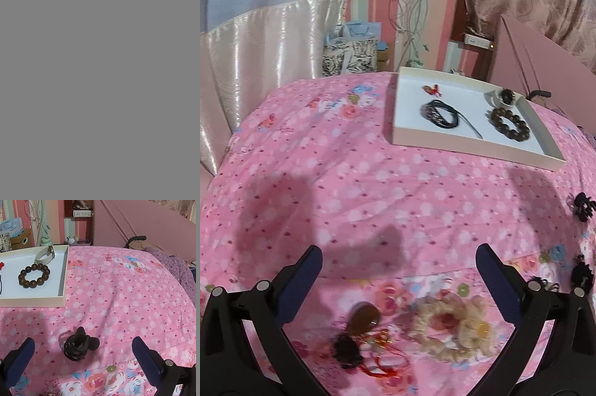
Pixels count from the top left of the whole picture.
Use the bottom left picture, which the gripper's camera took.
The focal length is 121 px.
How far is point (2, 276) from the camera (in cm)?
32.1
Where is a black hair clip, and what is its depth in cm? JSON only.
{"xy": [78, 346], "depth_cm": 17.6}
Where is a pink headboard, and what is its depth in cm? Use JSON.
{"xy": [141, 225], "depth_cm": 79.2}
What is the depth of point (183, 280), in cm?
61.6
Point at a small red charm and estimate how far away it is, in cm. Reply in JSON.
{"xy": [0, 265], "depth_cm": 34.4}
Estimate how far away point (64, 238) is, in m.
0.984
